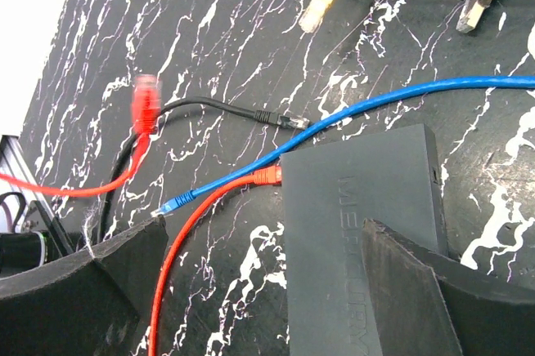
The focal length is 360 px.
Operator: Which of right or left would make the claim 'the red plug @ (147, 121) isn't on the gripper's ___' the truth, judging by the camera view?
Robot: right
Operator: Assuming grippers parked at each side edge of the image and the closer one picks things up, will the right gripper pick up the red plug @ (147, 121)?
Robot: no
Operator: If the items were listed from top to bottom as they appear in the image, would the yellow plug @ (321, 6) come before the red plug @ (147, 121)?
Robot: yes
